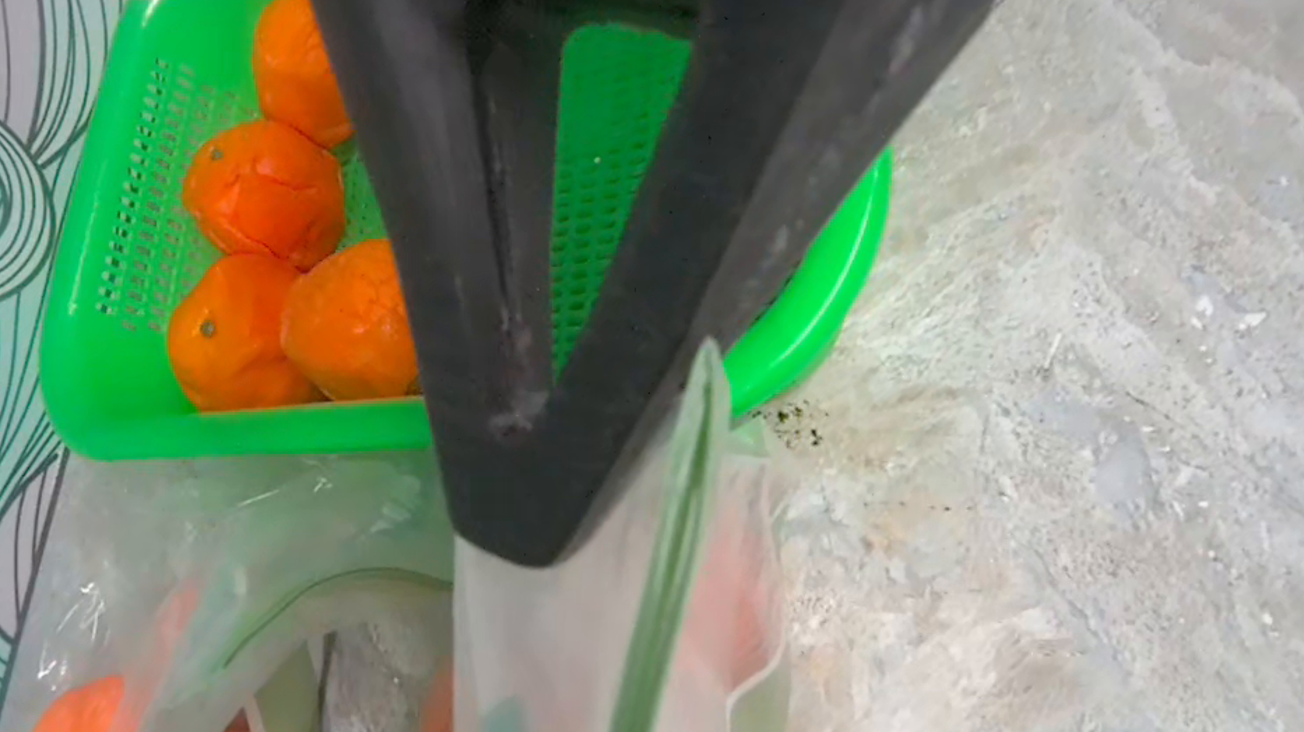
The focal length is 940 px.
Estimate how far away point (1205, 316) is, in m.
0.281
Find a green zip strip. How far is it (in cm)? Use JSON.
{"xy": [702, 419], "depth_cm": 9.7}
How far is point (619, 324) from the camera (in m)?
0.091
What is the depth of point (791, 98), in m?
0.075
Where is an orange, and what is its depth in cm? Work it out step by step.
Location: (263, 186)
Opposite edges: (252, 254), (285, 125)
Span in the image = √((285 − 252)² + (254 − 125)²) = 133 px
Physical span ≈ 5.9 cm
Depth = focal length × physical span ÷ span in the image = 940 × 5.9 ÷ 133 = 41.7 cm
